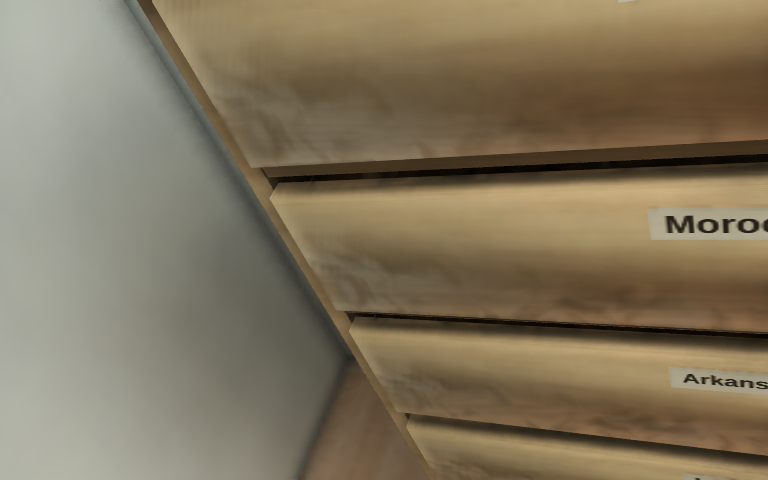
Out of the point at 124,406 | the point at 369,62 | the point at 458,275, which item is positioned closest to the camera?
the point at 369,62

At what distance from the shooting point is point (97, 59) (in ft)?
2.669

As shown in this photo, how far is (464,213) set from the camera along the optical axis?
0.291 metres

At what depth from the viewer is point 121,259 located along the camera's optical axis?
844mm

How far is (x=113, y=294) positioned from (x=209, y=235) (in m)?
0.177

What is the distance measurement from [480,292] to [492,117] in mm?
99

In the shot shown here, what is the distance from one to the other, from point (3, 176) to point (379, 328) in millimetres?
507

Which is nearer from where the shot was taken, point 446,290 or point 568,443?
point 446,290

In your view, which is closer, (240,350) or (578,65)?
(578,65)

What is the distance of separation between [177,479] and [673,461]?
70.9cm

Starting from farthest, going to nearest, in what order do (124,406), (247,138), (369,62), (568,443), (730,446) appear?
1. (124,406)
2. (568,443)
3. (730,446)
4. (247,138)
5. (369,62)

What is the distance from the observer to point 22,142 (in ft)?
2.397

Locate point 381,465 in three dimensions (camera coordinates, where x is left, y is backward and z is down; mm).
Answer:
(4, -1137, 350)

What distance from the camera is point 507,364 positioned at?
0.361 meters

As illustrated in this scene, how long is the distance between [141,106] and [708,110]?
765mm

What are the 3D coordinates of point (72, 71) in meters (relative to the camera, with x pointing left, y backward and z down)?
(0.333, -0.784, -0.180)

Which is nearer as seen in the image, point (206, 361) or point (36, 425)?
point (36, 425)

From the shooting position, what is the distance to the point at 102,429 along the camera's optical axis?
0.820 metres

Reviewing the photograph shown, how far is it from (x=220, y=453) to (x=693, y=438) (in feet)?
2.521

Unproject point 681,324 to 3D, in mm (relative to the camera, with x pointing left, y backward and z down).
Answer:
(-121, -298, 34)

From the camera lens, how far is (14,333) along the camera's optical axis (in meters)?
0.723

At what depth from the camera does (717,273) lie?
0.271 m

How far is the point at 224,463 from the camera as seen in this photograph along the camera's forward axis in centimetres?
100.7
